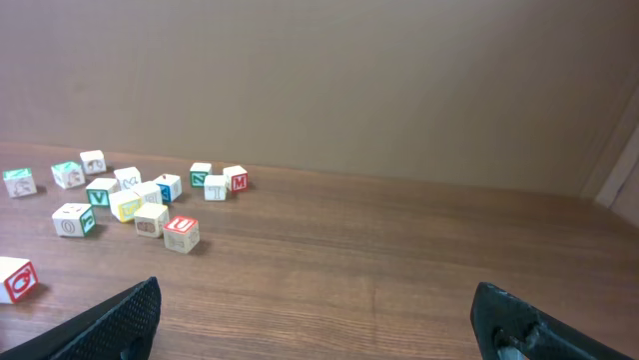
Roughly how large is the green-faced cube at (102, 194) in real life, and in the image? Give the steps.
Physical size ≈ 4.1 cm
Edge pixels: (102, 178), (102, 206)
Apparent size = 206 - 178 = 28 px
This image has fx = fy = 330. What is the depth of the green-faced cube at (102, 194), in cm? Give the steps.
Distance from the camera = focal length · physical size / apparent size = 330 · 4.1 / 28 = 48.3 cm
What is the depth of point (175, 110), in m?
0.60
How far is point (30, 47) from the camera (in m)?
0.56
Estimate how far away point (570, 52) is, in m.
0.53
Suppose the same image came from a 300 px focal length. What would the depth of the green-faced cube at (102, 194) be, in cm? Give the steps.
Distance from the camera = focal length · physical size / apparent size = 300 · 4.1 / 28 = 43.9 cm
